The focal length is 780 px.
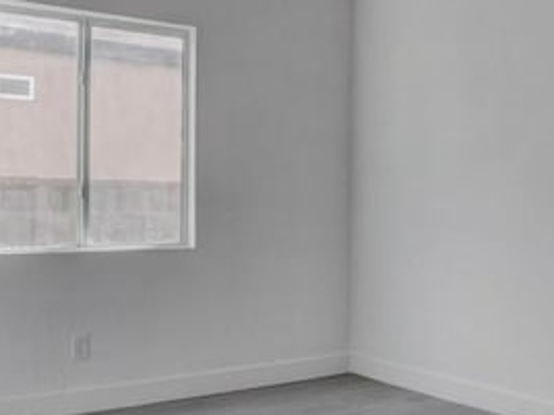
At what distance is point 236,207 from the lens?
466 cm

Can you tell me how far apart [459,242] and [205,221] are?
4.81ft

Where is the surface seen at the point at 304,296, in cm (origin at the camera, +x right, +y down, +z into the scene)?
(18, 56, 495)

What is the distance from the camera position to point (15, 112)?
398 cm

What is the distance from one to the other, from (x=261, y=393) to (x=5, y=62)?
91.3 inches

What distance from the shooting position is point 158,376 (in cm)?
436

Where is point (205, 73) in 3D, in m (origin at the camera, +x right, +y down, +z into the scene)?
(-0.41, -0.79, 4.52)

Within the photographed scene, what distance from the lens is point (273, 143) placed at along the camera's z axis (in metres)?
4.81

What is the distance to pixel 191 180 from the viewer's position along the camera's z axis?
14.9 feet

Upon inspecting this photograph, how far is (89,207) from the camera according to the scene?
422 cm

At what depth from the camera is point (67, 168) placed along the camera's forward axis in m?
4.15

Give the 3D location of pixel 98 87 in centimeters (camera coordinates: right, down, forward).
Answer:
(-98, -66, 425)

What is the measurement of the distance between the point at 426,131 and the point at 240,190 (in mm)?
1173

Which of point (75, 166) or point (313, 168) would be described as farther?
point (313, 168)

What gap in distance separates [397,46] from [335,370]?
2.12 meters

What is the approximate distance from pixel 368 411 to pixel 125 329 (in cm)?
139

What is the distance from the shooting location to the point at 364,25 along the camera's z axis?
16.6 feet

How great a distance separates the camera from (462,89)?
4.40 meters

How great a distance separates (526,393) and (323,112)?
6.96 ft
